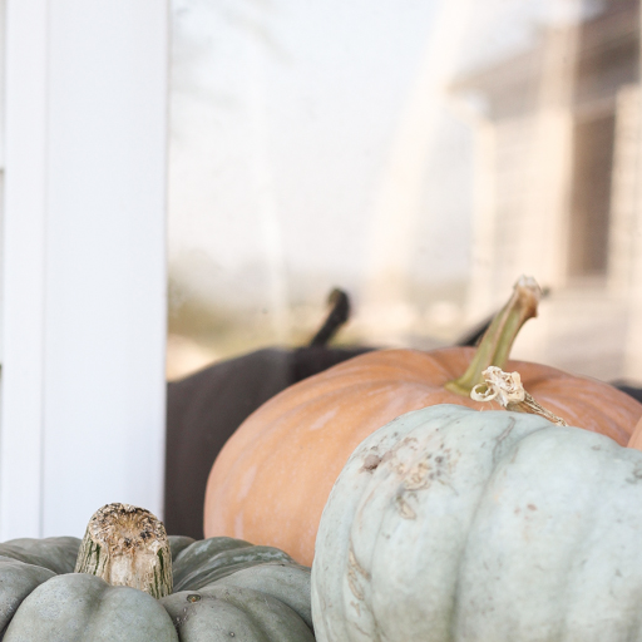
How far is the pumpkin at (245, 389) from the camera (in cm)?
234.6
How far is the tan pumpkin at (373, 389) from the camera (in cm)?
207.4
